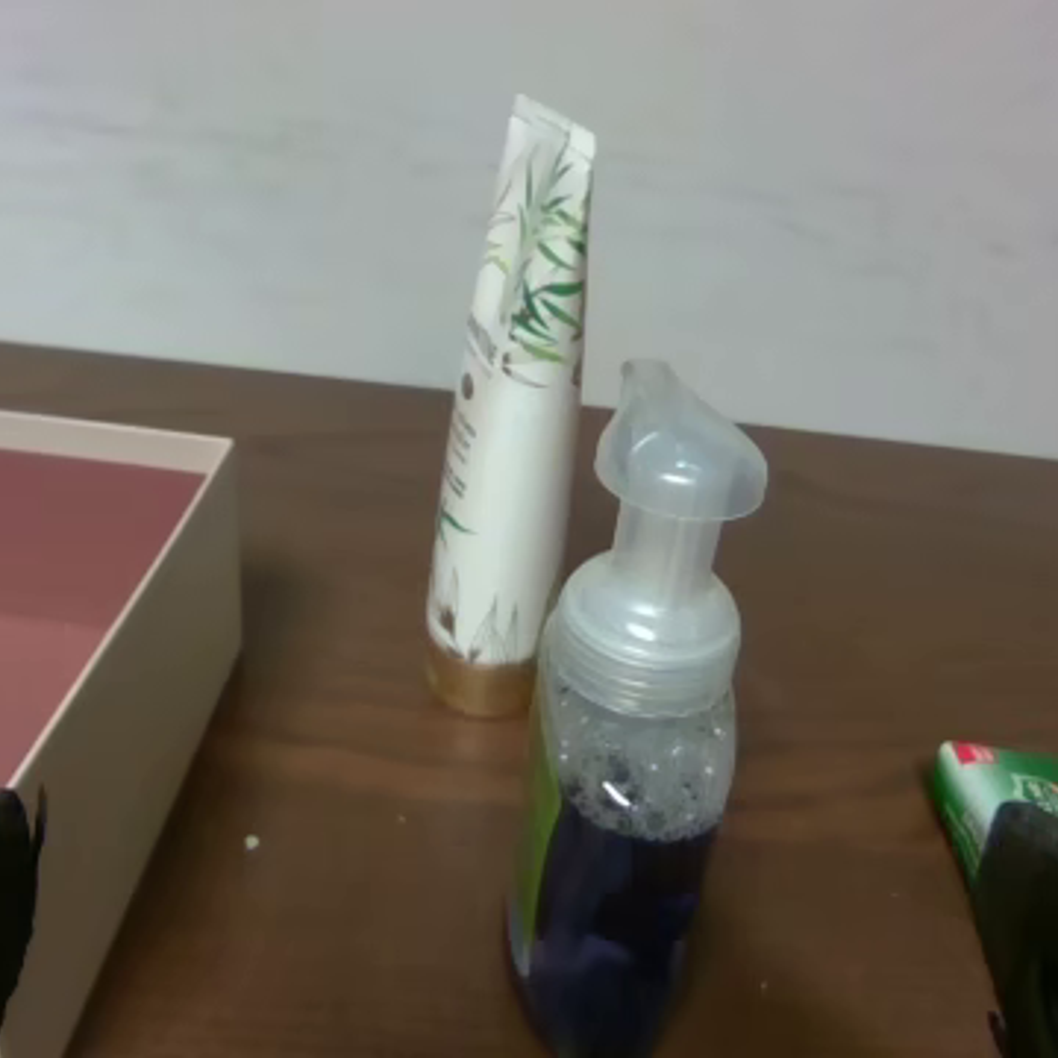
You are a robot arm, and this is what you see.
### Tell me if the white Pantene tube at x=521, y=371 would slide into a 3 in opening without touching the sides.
yes

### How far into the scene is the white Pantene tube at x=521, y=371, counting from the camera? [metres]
0.293 m

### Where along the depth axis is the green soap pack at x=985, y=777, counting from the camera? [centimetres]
32.0 cm

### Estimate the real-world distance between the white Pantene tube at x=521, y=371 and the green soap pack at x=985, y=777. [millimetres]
207 mm

